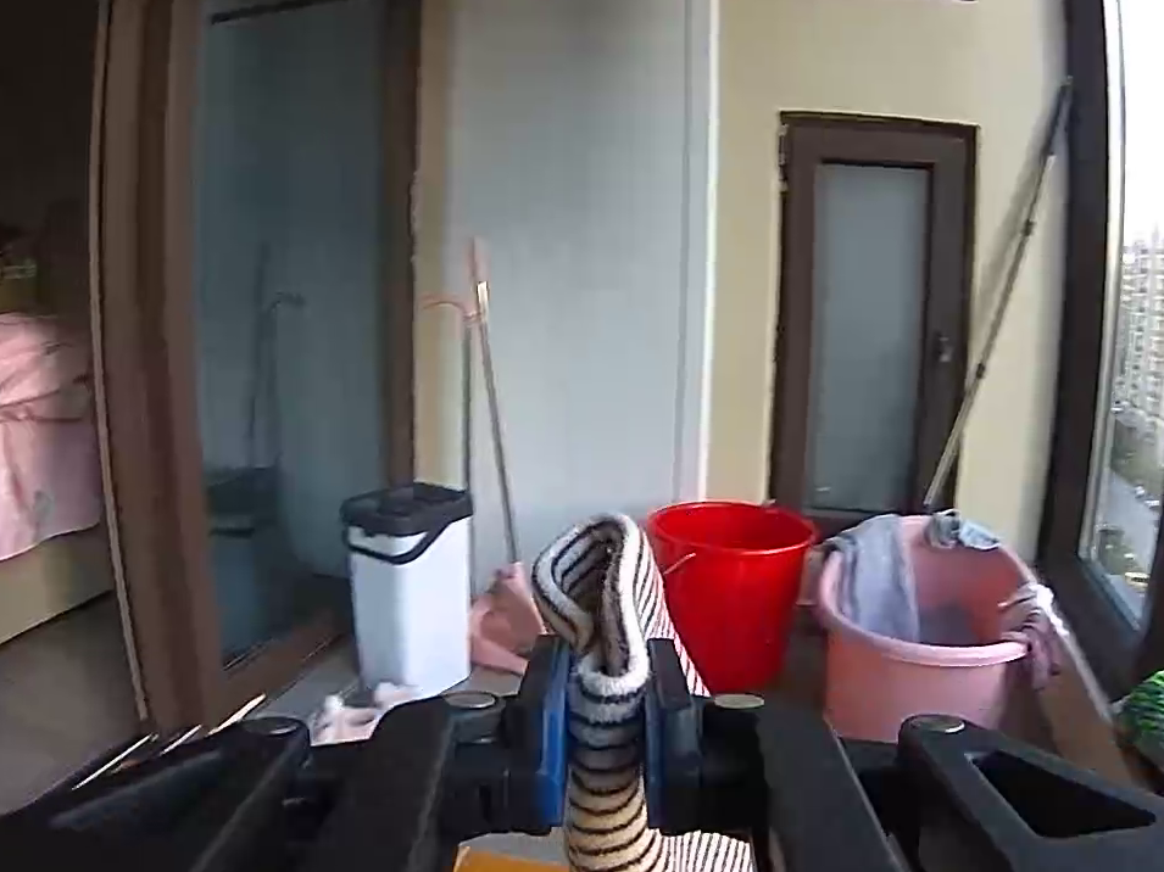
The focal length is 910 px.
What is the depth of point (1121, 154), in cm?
158.6
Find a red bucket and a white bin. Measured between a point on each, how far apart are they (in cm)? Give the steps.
Red bucket: pixel (727, 562), depth ≈ 169.5 cm
White bin: pixel (402, 534), depth ≈ 159.4 cm
Gap in the image plane ≈ 59.4 cm
Depth gap = 169.5 − 159.4 = 10.1 cm
Straight-line distance = √(gap in the image plane² + depth gap²) = √(59.4² + 10.1²) = 60.3 cm
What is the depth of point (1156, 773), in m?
1.010
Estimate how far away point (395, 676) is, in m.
1.657
